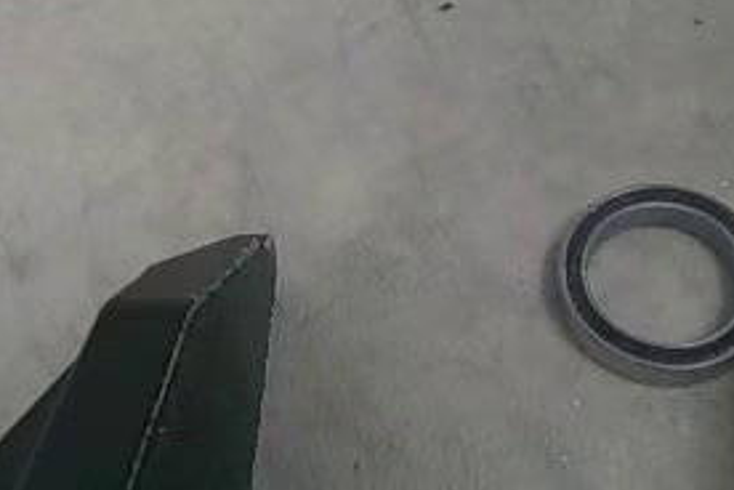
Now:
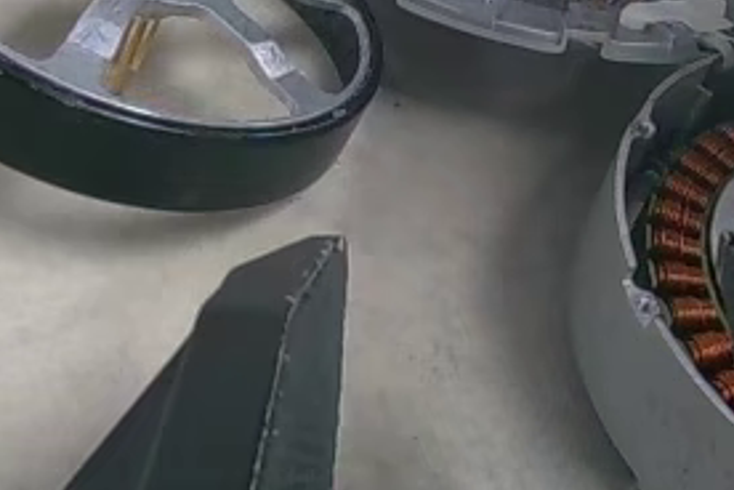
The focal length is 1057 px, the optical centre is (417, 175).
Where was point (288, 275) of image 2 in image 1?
on the gripper
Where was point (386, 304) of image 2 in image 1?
out of view
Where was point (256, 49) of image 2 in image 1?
out of view
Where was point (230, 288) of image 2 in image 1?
on the gripper
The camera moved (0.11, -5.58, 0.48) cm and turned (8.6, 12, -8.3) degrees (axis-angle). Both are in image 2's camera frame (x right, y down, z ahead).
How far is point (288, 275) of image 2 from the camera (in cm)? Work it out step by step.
Match in image 1: it moves with the camera, so can't triangulate
Depth by eye ≈ 8.6 cm
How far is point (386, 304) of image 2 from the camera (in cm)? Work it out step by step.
Match in image 1: out of view, so can't triangulate
Depth by eye ≈ 15.3 cm
